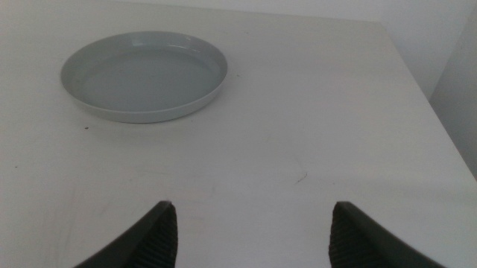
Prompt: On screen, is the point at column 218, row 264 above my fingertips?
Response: No.

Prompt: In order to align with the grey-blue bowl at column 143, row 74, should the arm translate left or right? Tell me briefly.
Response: Going by the photo, left.

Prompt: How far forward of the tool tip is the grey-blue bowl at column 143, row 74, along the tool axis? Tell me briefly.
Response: Still 0.310 m.

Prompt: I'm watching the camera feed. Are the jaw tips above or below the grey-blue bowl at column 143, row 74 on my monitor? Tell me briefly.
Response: In the photo, the jaw tips are below the grey-blue bowl at column 143, row 74.

